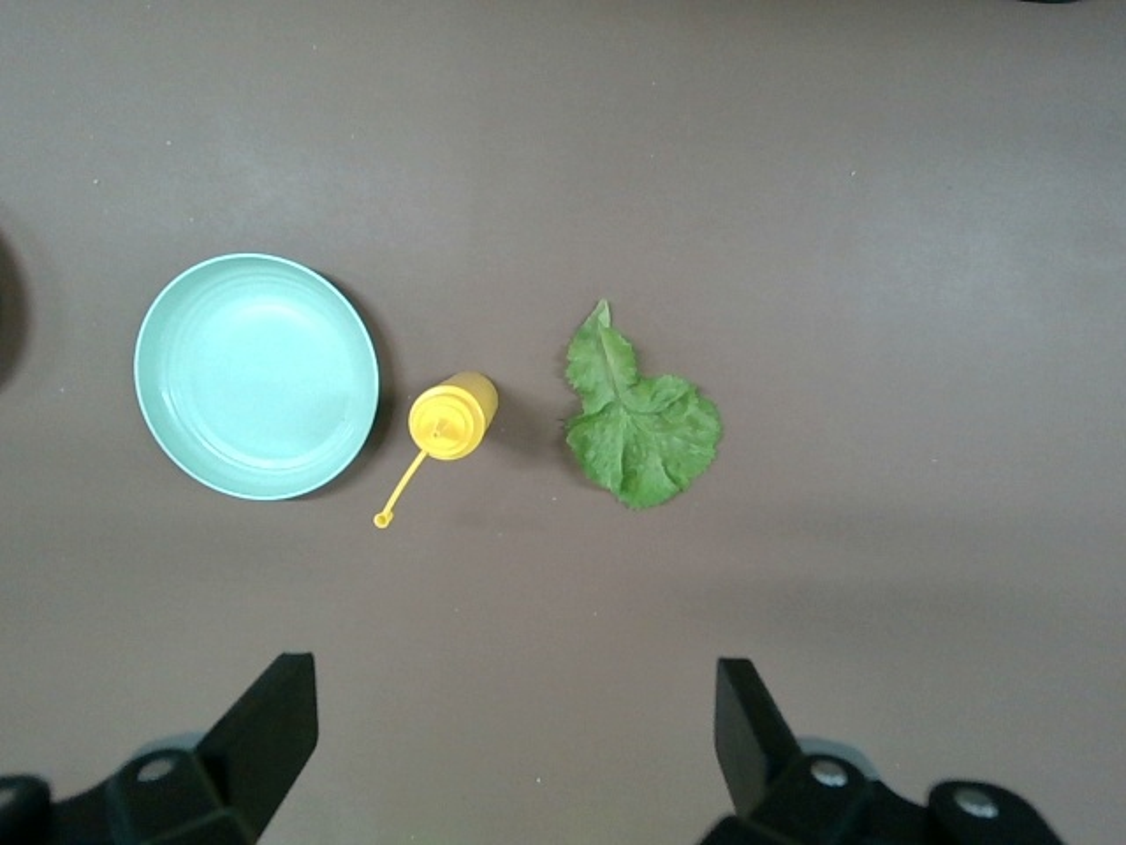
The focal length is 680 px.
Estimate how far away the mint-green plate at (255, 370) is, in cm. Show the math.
Real span: about 19.7 cm
Edges: (255, 256), (255, 499)
Span in the image = 499 - 256 = 243 px
Distance from the camera = focal length * real span / span in the image = 680 * 19.7 / 243 = 55.1 cm
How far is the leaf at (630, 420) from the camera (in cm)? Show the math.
Real span: about 14.2 cm
Edges: (568, 361), (692, 479)
Span in the image = sqrt((692 - 568)^2 + (479 - 361)^2) = 171 px
Distance from the camera = focal length * real span / span in the image = 680 * 14.2 / 171 = 56.5 cm
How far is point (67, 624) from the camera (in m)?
0.612
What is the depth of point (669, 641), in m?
0.600
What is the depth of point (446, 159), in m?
0.537
